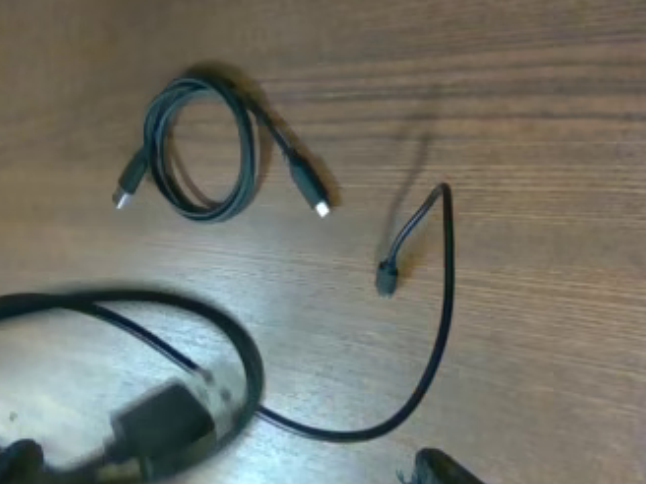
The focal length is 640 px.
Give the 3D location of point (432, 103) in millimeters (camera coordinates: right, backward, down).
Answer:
(48, -300, -63)

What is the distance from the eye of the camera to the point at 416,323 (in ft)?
1.087

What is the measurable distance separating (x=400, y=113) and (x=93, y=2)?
0.773 ft

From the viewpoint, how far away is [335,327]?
1.186ft

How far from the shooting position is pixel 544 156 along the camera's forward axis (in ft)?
0.916

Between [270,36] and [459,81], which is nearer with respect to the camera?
[459,81]

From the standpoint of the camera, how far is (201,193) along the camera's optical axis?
0.395 m

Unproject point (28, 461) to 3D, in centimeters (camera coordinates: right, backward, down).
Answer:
(-4.0, -8.1, 3.0)

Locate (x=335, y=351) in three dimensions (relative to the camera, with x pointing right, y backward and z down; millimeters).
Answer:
(6, -365, 62)

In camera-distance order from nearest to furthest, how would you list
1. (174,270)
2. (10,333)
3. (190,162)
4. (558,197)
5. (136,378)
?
(558,197) < (190,162) < (174,270) < (136,378) < (10,333)

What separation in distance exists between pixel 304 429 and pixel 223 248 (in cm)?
12.2

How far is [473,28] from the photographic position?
28.2 centimetres

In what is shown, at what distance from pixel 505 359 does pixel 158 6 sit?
27.8cm

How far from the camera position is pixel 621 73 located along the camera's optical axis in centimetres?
25.7

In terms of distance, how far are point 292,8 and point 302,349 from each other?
0.621 feet

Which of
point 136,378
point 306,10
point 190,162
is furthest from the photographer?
point 136,378

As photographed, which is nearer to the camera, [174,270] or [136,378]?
[174,270]

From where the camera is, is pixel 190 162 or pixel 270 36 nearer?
pixel 270 36

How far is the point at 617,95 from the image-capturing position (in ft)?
0.850

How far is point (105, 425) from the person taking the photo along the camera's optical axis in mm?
524

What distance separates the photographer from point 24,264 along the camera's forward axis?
539 mm

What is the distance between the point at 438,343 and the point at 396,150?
9.7 cm

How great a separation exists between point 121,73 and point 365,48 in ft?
0.604
